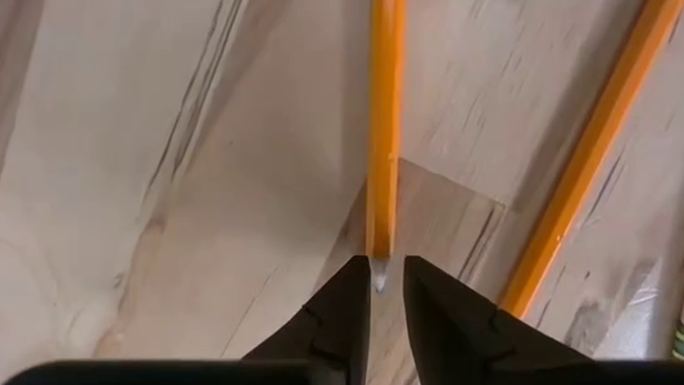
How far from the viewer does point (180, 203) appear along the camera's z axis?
0.11 metres

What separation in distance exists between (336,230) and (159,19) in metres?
0.07

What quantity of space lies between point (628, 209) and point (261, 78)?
100 mm

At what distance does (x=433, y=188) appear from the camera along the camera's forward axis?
4.20 inches

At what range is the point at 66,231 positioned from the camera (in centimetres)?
11.1

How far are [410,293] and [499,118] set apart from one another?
0.05 m

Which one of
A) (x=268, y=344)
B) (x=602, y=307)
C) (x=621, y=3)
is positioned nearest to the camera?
(x=268, y=344)

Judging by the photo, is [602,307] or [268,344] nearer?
[268,344]

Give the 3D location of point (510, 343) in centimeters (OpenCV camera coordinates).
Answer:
(2.5, 2.3, 6.1)

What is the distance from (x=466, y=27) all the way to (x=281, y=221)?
0.07 metres

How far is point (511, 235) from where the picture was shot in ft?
0.36

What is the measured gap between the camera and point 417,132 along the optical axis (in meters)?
0.10

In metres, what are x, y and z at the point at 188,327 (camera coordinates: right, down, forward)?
(-0.044, 0.038, 0.118)

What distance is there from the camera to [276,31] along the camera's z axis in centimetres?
9.8

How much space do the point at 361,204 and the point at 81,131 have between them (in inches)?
2.83

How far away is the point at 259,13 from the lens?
0.319 ft

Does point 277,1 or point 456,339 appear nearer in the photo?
point 456,339

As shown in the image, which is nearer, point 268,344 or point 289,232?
point 268,344

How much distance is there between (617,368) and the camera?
34 millimetres

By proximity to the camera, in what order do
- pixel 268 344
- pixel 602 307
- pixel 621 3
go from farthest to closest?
pixel 602 307, pixel 621 3, pixel 268 344

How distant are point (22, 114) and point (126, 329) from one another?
6.2 cm

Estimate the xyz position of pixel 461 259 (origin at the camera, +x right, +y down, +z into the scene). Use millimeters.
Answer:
(32, 18, 112)

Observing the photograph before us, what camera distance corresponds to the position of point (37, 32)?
0.325 feet
